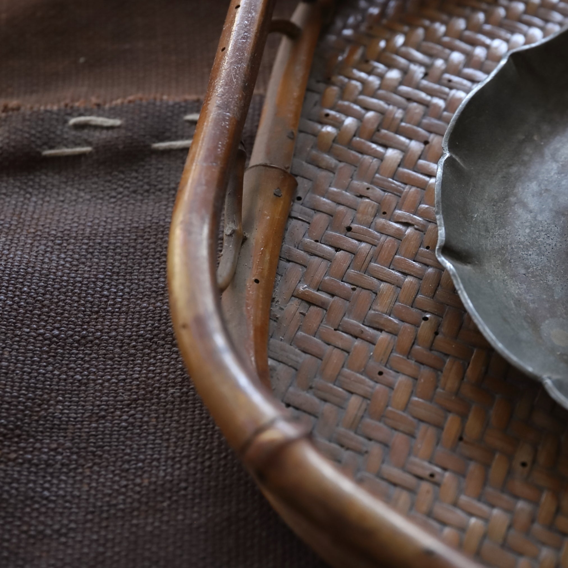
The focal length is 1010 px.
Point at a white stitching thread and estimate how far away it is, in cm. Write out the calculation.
Pixel: (95, 121)
Endpoints: (69, 121), (121, 123)
Apparent size = sqrt((121 - 69)**2 + (123 - 121)**2) = 52 px
True size ~ 1.1 cm
Depth = focal length * true size / apparent size = 1010 * 1.1 / 52 = 21.4 cm
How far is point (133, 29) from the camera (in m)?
0.23
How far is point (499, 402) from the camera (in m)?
0.16
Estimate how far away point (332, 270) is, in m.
0.17
